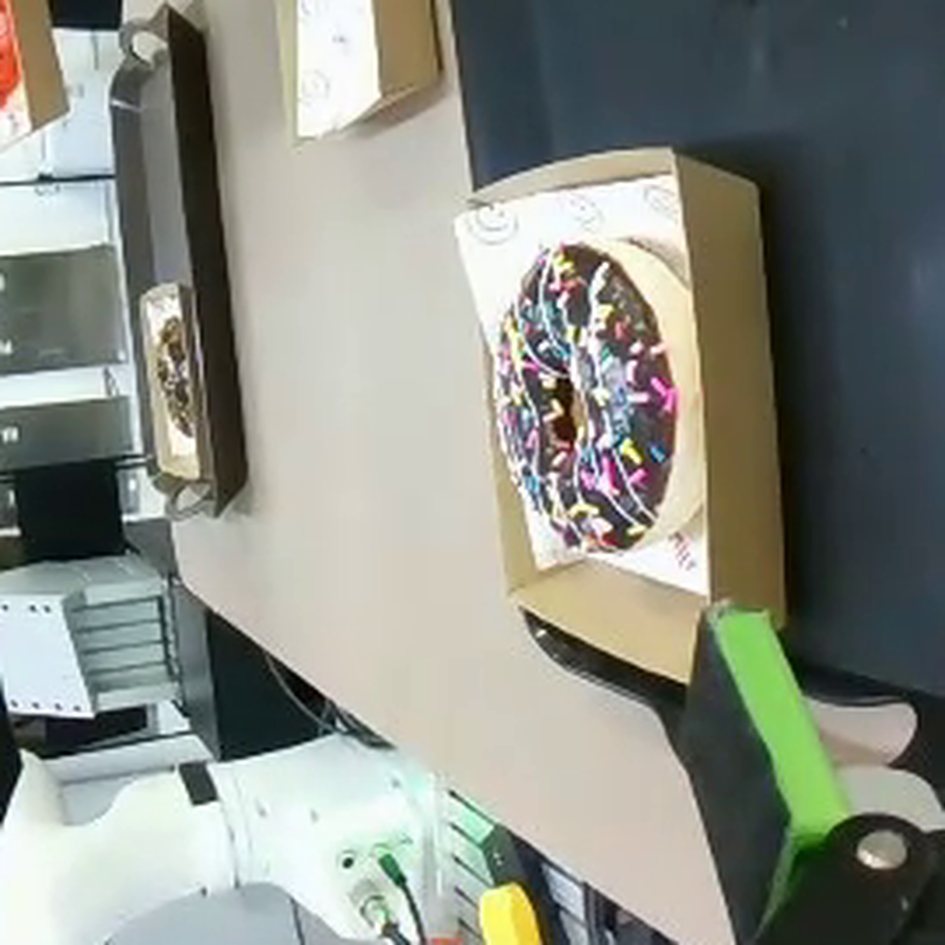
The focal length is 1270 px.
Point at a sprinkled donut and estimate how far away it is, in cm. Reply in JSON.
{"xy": [600, 421], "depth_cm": 35.5}
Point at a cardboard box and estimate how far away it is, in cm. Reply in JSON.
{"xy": [638, 617], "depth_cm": 34.8}
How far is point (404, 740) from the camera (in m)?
0.642
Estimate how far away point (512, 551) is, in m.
0.422
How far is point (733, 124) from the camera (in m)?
0.338
